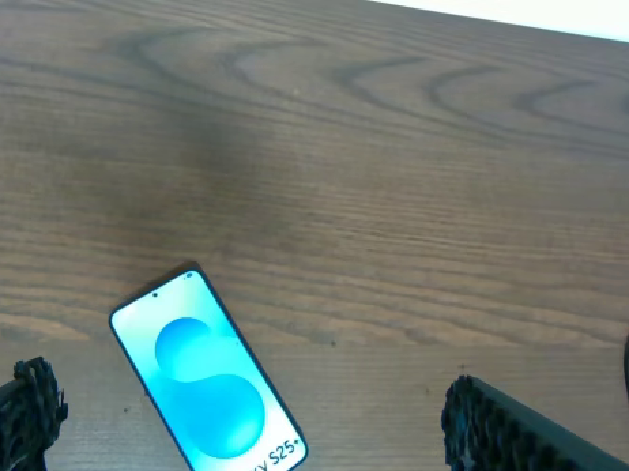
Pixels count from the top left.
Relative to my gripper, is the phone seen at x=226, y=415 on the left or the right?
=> left
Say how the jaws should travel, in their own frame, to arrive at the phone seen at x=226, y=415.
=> left: 1.7 centimeters, down: 16.8 centimeters and forward: 15.1 centimeters
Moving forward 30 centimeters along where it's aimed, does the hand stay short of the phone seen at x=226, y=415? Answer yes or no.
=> no
